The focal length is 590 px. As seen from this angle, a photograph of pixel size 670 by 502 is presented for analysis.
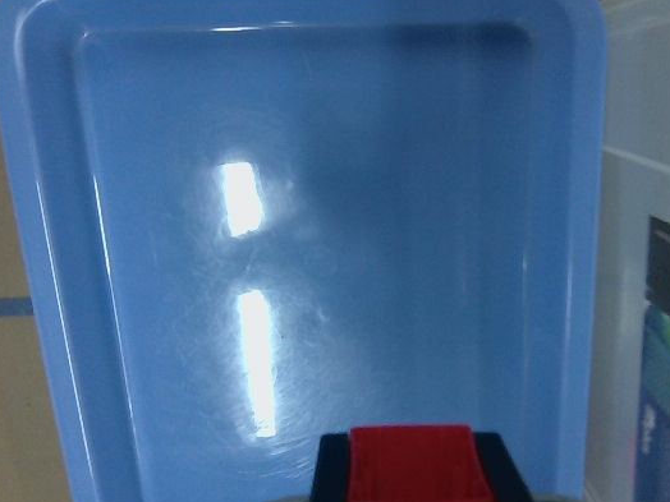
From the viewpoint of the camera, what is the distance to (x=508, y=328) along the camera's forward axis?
1.028 feet

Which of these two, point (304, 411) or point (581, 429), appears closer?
point (581, 429)

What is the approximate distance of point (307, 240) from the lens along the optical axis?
303mm

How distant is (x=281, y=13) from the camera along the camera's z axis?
0.27 m

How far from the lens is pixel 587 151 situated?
259 mm

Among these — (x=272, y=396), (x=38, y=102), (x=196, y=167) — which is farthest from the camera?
(x=272, y=396)

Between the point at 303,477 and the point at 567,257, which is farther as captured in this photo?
the point at 303,477

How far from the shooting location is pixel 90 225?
293 millimetres

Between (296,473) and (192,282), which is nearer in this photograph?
(192,282)

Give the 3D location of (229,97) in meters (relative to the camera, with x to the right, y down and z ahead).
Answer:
(-0.050, -0.073, 0.285)

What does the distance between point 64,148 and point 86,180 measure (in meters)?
0.02

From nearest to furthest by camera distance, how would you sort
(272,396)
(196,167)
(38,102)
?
1. (38,102)
2. (196,167)
3. (272,396)

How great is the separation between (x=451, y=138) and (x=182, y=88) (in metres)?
0.13

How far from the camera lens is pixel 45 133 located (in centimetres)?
26.6

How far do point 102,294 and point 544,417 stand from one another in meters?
0.24

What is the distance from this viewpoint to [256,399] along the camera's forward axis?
12.74 inches

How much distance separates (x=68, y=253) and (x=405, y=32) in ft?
0.61

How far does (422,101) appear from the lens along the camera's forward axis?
286 mm

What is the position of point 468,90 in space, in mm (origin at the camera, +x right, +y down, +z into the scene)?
(64, -78, 284)

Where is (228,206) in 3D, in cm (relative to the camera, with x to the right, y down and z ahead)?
(-5.3, -2.2, 29.7)

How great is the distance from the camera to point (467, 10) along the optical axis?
263 mm

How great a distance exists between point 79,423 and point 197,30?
0.20 metres

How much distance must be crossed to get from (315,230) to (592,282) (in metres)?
0.14
